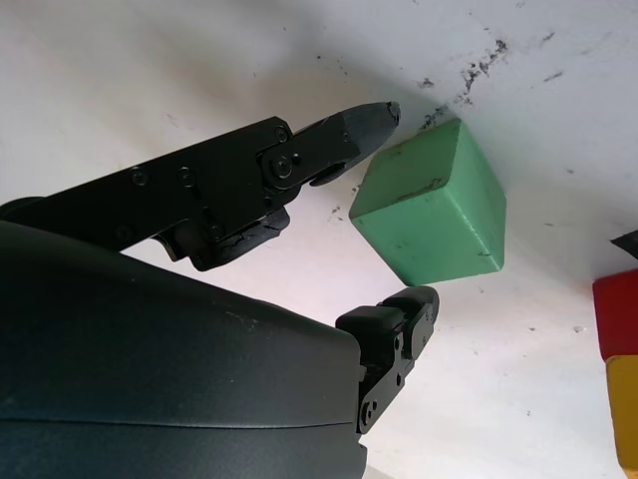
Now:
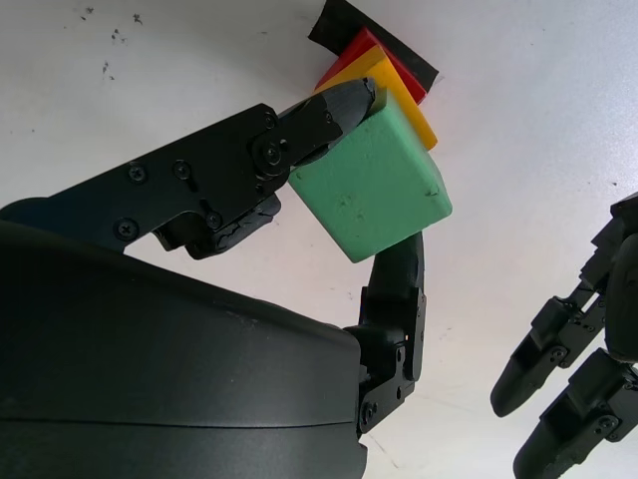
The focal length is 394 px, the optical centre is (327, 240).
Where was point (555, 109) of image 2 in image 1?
out of view
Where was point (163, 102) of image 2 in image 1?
hidden
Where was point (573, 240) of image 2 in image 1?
out of view
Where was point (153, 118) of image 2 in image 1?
[371, 254]
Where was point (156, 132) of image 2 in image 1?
[370, 264]
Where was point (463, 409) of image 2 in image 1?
out of view
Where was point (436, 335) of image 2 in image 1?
[614, 463]
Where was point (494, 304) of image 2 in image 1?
out of view
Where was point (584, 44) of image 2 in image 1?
out of view
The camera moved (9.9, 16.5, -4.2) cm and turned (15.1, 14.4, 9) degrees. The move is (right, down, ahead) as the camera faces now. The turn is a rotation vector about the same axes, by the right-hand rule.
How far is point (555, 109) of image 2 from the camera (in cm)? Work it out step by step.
Same point in image 1: out of view, so can't triangulate
Depth ≈ 27.3 cm
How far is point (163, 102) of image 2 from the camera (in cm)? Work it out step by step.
Same point in image 1: hidden, so can't triangulate
Depth ≈ 27.9 cm
